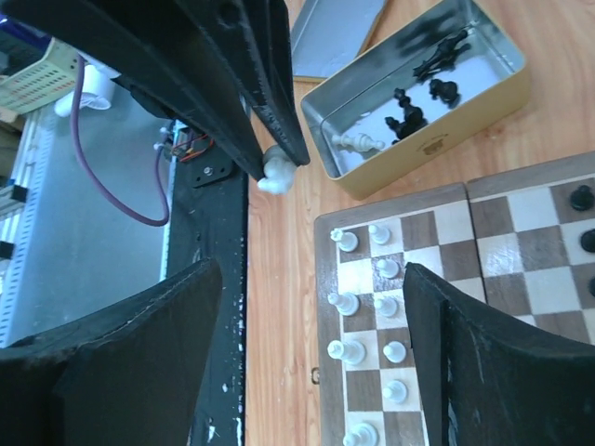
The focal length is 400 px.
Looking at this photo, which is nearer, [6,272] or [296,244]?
[296,244]

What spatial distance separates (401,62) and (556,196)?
8.49 inches

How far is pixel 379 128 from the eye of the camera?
16.01 inches

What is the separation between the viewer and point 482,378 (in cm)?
7.0

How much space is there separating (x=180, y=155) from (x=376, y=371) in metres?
0.40

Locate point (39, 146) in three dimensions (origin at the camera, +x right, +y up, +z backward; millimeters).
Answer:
(-507, 152, -821)

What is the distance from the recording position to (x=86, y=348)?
71 millimetres

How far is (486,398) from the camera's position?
6.7cm

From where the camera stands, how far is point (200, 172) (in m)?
0.53

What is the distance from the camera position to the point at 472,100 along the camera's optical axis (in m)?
0.31

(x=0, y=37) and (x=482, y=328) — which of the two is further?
(x=0, y=37)

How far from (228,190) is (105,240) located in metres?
0.23

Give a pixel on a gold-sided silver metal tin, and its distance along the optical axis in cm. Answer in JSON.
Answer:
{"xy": [430, 139], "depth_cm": 34.2}

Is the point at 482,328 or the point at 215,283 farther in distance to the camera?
the point at 215,283

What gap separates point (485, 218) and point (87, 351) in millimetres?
297

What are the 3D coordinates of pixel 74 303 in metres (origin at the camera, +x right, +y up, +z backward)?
(-0.317, -0.115, -0.593)

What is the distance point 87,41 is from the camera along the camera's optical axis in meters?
0.13

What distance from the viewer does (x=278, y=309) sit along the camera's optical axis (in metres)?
0.41
